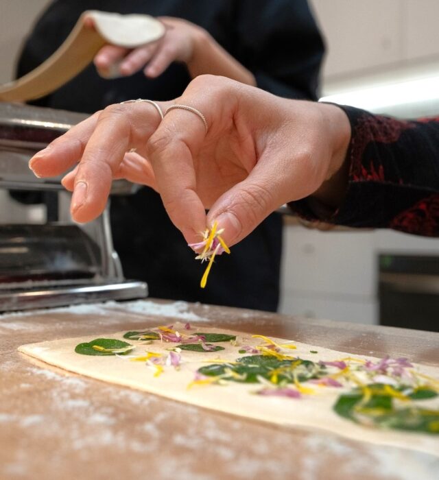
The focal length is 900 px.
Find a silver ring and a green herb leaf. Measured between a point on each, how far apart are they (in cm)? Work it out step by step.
Silver ring: at (189, 110), depth: about 45.1 cm
Green herb leaf: at (263, 369), depth: about 38.5 cm
Offset in the image plane: about 12.6 cm
Depth offset = 45.1 - 38.5 = 6.6 cm
Straight-line distance = sqrt(offset in the image plane^2 + depth offset^2) = sqrt(12.6^2 + 6.6^2) = 14.2 cm
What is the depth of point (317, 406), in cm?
34.9
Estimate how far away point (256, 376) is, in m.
0.376
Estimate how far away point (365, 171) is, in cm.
52.0
